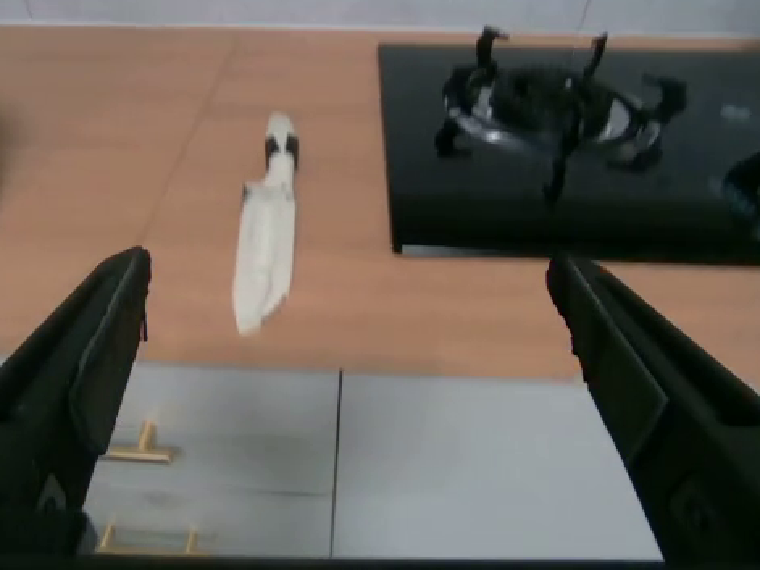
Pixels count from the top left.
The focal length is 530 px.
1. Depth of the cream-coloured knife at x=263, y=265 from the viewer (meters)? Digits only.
0.354
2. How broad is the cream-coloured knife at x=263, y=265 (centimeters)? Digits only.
4.0
